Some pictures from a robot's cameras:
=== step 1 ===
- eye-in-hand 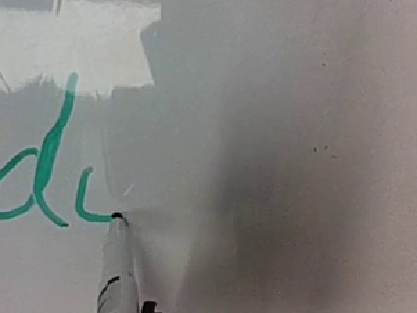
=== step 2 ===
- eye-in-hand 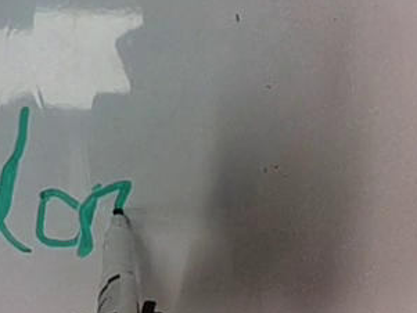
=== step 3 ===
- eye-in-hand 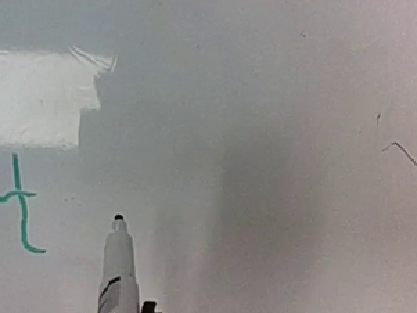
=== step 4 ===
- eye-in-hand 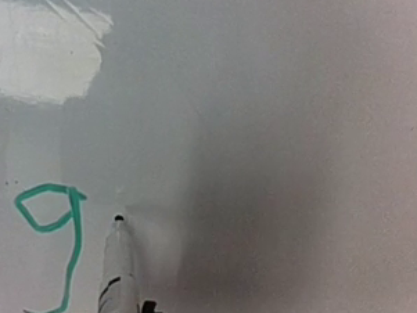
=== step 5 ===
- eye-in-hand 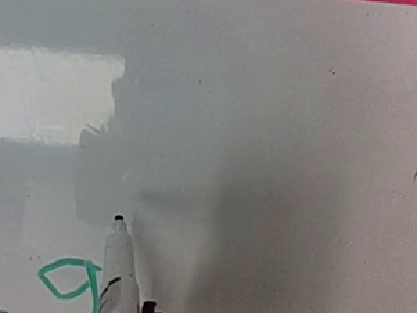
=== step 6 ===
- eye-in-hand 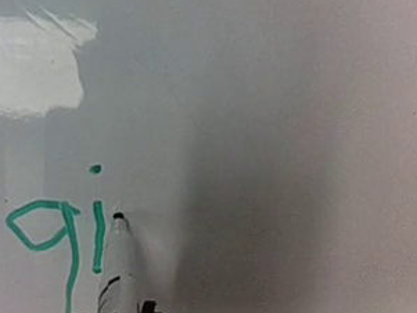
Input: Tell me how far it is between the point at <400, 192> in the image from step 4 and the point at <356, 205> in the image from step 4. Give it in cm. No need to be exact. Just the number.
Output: 2
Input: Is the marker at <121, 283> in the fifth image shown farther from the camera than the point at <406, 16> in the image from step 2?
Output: no
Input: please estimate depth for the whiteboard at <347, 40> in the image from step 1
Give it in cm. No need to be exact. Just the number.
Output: 13
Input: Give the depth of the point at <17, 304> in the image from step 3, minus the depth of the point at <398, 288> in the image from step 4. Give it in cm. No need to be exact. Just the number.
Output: 4
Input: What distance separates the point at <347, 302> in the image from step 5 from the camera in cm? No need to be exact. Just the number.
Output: 18
